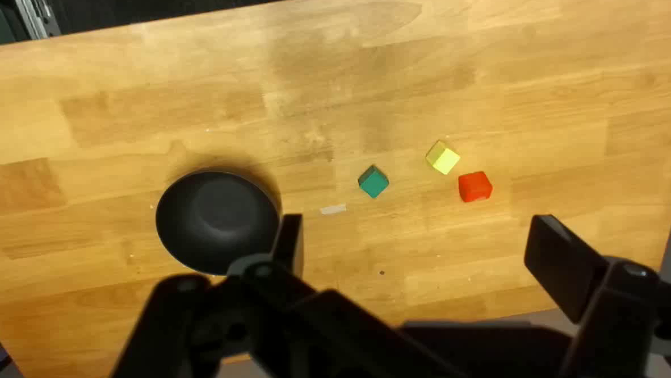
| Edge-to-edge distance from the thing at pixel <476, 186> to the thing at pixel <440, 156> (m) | 0.031 m |
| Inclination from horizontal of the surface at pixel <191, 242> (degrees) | 53° |
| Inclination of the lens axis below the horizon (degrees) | 65° |
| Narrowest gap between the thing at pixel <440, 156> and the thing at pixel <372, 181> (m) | 0.065 m |
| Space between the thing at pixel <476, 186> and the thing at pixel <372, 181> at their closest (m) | 0.117 m |
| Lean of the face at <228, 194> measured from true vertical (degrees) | 81° |
